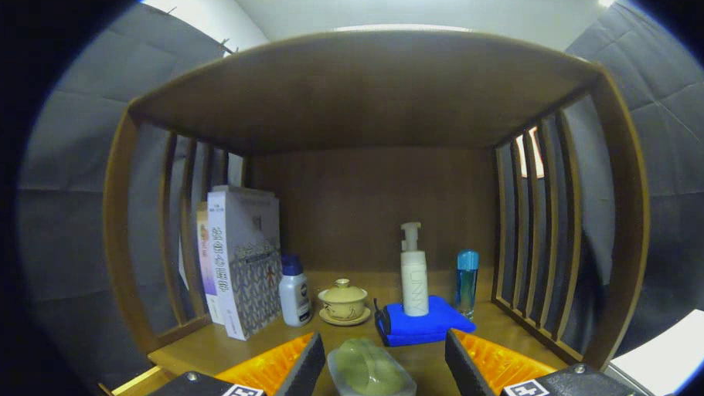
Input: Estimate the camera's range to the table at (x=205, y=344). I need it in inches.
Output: around 10.5 inches
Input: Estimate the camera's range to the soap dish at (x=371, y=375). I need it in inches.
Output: around 6.7 inches
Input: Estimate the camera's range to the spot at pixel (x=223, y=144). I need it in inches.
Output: around 17.1 inches
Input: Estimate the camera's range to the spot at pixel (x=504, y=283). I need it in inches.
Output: around 15.7 inches
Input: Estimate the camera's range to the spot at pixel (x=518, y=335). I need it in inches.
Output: around 10.1 inches
